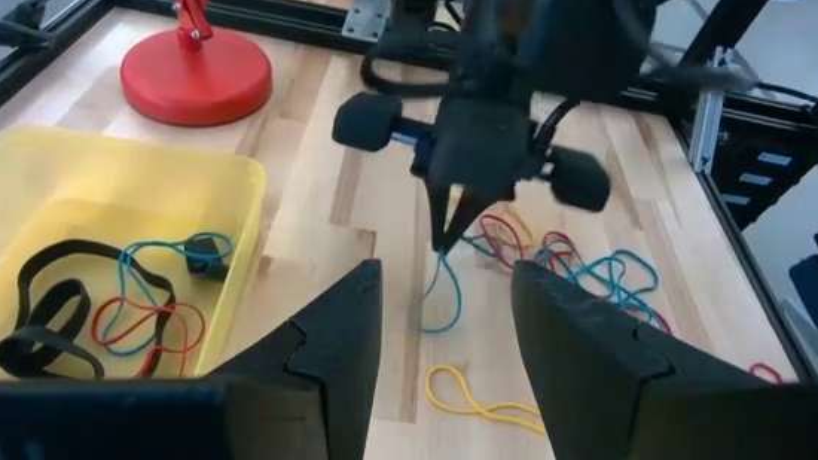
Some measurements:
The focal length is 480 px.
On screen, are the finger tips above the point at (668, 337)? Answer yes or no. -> yes
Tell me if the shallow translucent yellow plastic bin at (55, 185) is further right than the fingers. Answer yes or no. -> no
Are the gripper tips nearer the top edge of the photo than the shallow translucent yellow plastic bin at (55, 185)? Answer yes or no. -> no
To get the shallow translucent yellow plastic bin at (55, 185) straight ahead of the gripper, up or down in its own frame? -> down
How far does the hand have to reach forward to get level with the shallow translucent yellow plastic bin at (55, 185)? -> about 26.1 cm
